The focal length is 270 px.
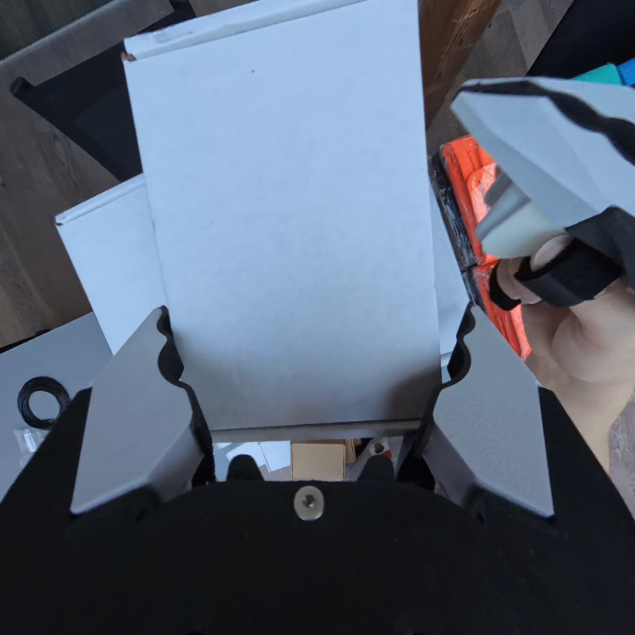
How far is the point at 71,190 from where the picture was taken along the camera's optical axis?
1672 mm

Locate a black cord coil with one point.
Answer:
[41, 402]

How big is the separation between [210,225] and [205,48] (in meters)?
0.062

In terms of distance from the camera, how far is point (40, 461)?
6.1 cm

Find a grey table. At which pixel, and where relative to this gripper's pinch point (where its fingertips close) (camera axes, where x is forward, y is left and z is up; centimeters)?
[51, 350], offset (82.4, 97.4, -13.6)

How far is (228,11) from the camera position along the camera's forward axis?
93mm

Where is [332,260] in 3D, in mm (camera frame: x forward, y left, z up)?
(102, -6, 22)

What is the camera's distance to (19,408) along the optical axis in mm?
991

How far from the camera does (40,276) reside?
1.734 meters

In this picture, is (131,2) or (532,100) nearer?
(532,100)

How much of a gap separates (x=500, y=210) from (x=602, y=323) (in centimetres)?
7.8

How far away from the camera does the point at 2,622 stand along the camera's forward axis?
0.133 feet

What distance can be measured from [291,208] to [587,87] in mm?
116

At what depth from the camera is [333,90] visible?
94 millimetres

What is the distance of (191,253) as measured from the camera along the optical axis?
0.106m

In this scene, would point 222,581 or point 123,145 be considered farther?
point 123,145

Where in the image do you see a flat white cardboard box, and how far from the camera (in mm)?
(288,213), 101 mm

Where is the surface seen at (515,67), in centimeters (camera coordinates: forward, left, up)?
(150.3, -111.5, 141.2)

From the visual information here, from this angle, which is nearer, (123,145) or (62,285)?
(123,145)

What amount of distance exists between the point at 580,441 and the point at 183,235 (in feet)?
0.453
